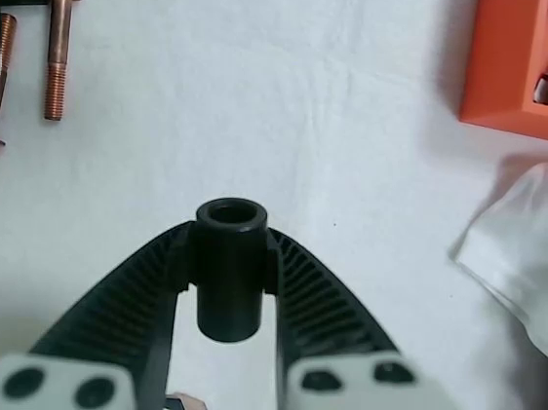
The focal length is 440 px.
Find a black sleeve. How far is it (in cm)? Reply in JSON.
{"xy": [230, 279], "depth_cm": 12.1}
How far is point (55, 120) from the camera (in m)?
0.236
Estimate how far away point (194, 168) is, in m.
0.247
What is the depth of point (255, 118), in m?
0.252
